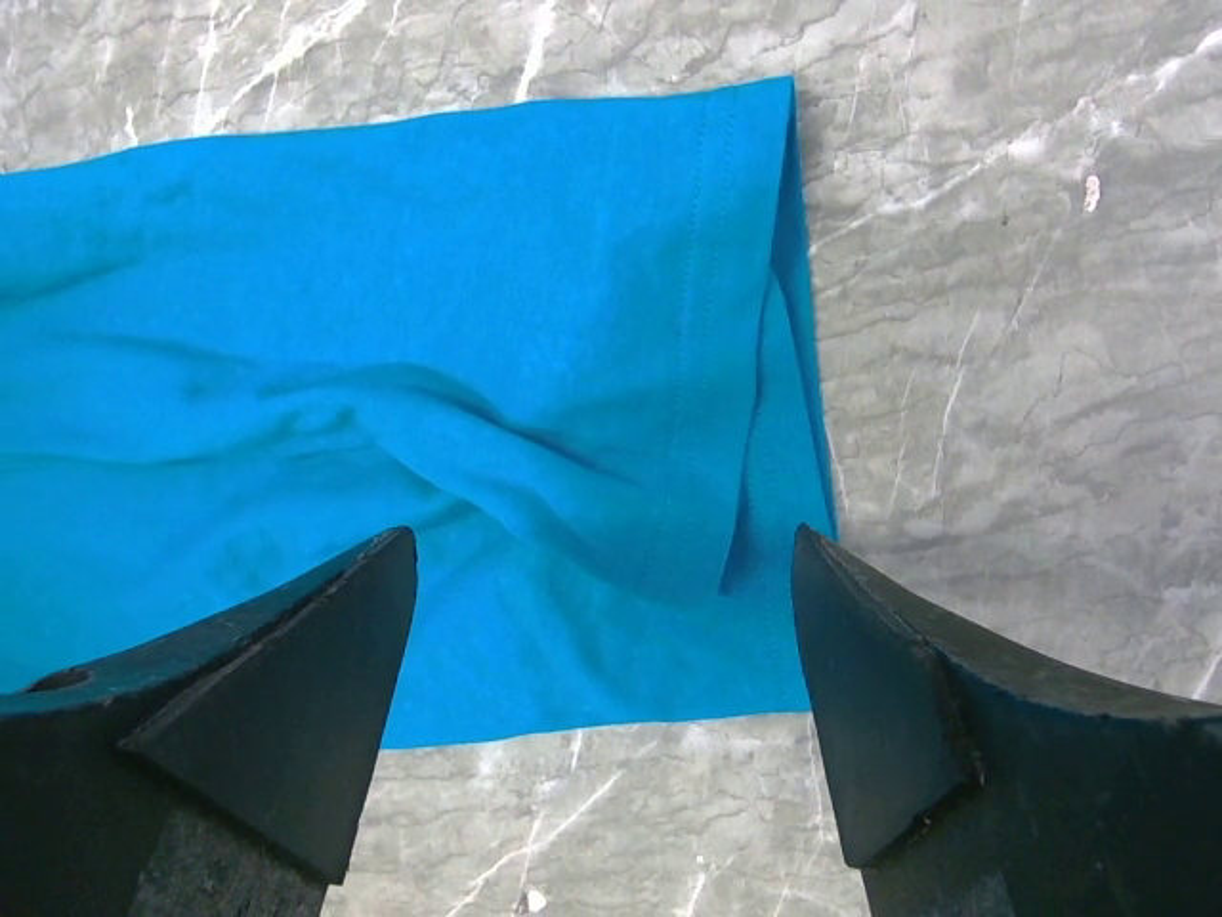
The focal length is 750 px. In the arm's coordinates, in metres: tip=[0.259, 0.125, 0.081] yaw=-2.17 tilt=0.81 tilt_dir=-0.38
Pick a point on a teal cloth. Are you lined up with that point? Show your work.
Teal cloth: at (510, 333)
Spot straight below the gripper: (656, 503)
Error right in the picture ≈ -0.046 m
Error up in the picture ≈ 0.047 m
Picture right, in the arm's axes = (cos(yaw), sin(yaw)) = (cos(-2.17), sin(-2.17)) = (-0.564, -0.826)
Picture up, in the arm's axes = (-sin(yaw), cos(yaw)) = (0.826, -0.564)
Move = error right * picture right + error up * picture up = -0.046 * (-0.564, -0.826) + 0.047 * (0.826, -0.564) = (0.065, 0.011) m
Goal = tip + move = (0.259, 0.125) + (0.065, 0.011) = (0.324, 0.136) m
Length of the move = sqrt(0.065^2 + 0.011^2) = 0.066 m
Lined up (within 0.02 m)? 0.066 >= 0.02, so no
